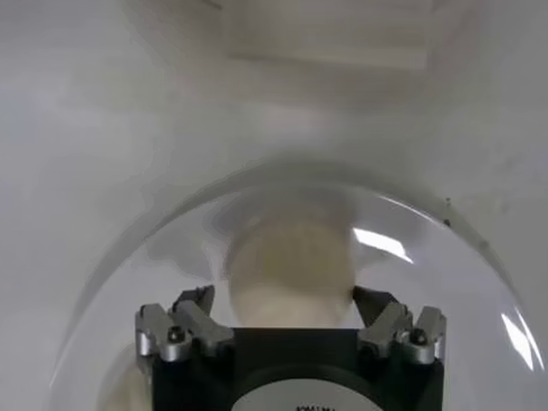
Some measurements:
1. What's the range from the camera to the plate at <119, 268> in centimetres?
22.5
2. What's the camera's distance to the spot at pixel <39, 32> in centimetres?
27.3
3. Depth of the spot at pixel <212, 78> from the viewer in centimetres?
28.1
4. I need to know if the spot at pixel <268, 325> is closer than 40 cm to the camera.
Yep
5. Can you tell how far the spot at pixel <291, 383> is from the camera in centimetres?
12.8
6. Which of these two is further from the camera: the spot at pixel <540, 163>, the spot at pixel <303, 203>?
spot at pixel <540, 163>
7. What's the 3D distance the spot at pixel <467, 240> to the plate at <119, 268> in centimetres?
24.3
